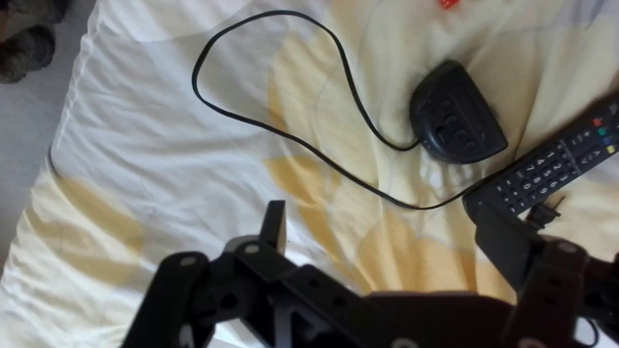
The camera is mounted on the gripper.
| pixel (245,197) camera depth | 42 cm |
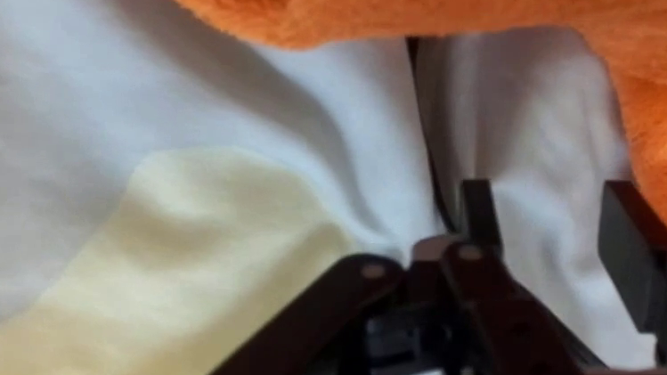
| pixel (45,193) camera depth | 19 cm |
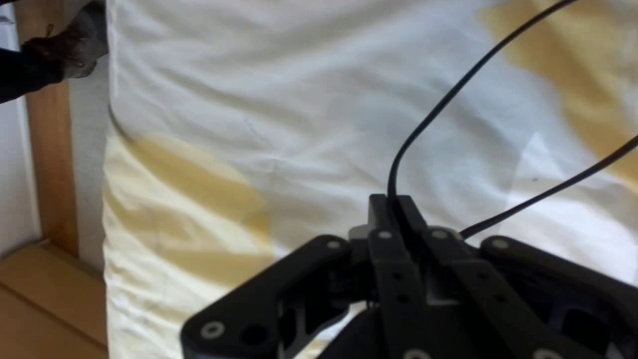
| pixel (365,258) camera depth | 12 cm |
